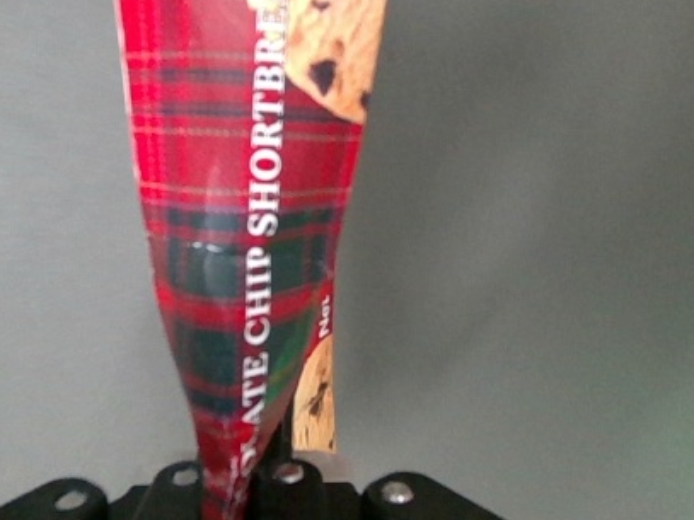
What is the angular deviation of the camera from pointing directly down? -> 22 deg
